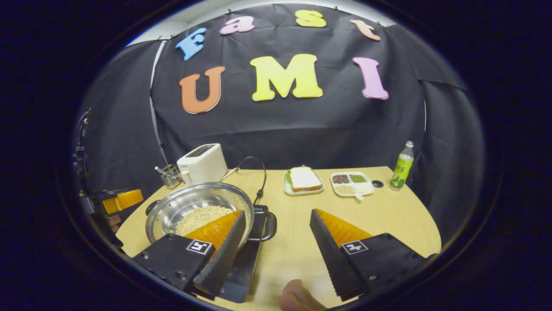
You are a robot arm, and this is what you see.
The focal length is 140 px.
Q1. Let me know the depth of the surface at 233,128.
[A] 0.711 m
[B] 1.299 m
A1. A

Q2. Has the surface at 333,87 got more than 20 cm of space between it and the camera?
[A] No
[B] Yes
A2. B

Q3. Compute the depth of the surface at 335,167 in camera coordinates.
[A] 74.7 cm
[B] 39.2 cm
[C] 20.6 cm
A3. A

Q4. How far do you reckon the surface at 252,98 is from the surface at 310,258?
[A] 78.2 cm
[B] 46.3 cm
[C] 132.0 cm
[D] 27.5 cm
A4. A

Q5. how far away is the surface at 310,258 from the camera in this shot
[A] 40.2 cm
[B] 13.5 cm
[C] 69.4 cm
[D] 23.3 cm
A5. D

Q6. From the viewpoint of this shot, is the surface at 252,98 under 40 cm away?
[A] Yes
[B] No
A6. B

